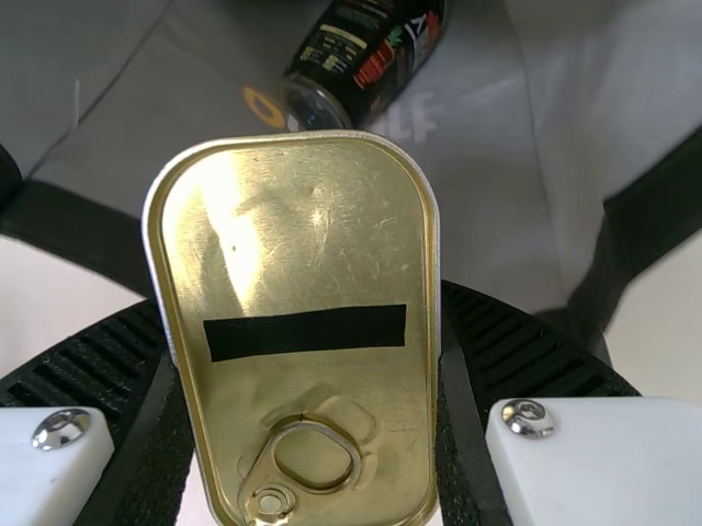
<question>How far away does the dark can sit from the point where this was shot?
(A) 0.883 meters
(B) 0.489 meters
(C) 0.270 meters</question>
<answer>C</answer>
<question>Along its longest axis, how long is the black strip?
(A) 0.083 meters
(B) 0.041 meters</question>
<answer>B</answer>
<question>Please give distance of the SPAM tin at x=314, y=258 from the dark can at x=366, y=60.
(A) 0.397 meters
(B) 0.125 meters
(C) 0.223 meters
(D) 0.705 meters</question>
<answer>C</answer>
